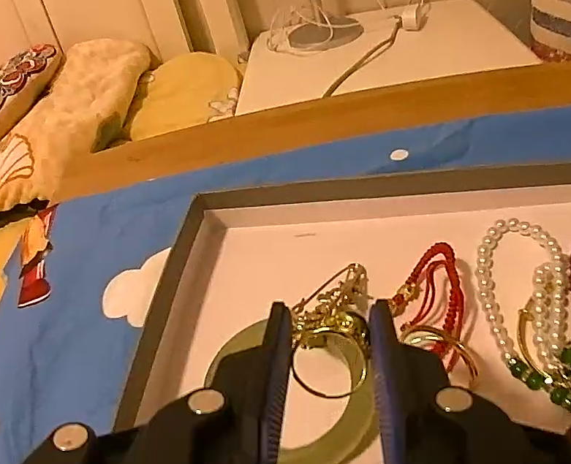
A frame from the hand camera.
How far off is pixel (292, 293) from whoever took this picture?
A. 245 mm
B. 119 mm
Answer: A
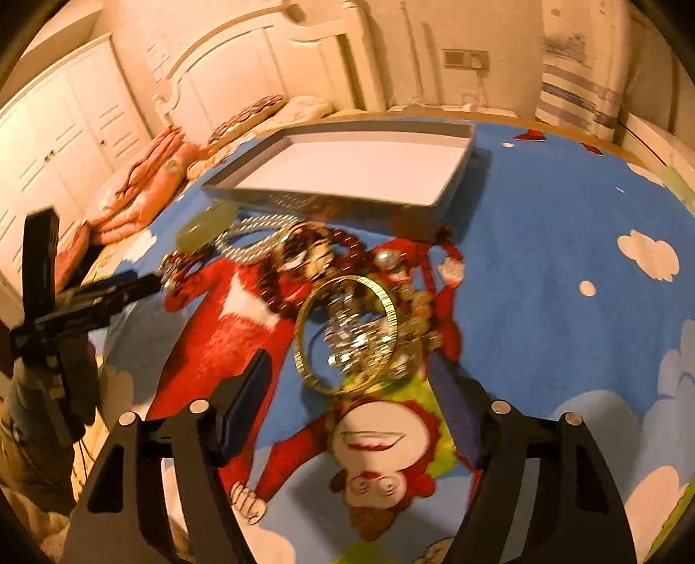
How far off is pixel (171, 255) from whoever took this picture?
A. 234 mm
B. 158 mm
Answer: A
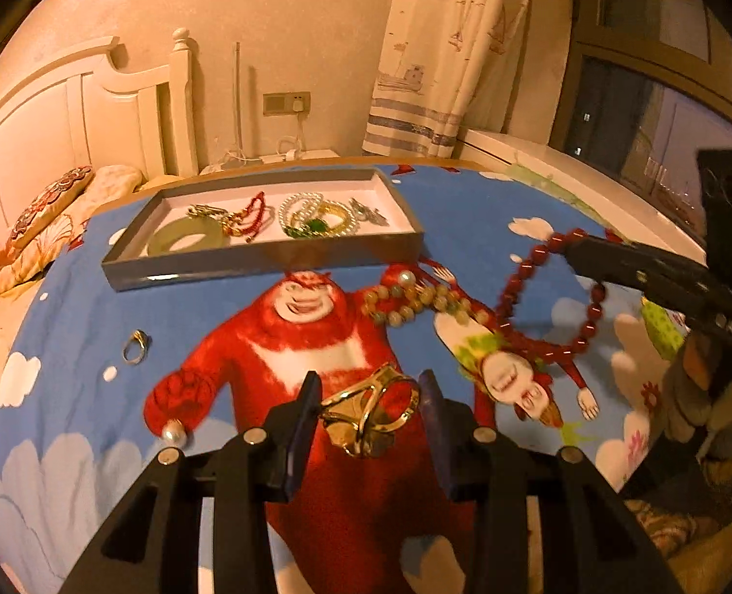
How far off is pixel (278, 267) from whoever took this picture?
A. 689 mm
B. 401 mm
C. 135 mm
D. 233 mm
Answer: D
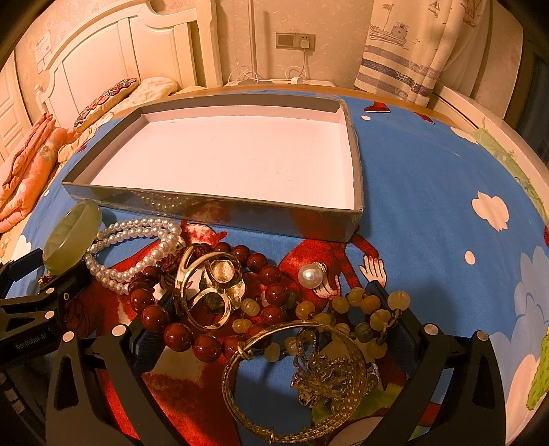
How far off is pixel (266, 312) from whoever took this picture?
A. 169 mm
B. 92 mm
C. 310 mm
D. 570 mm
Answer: B
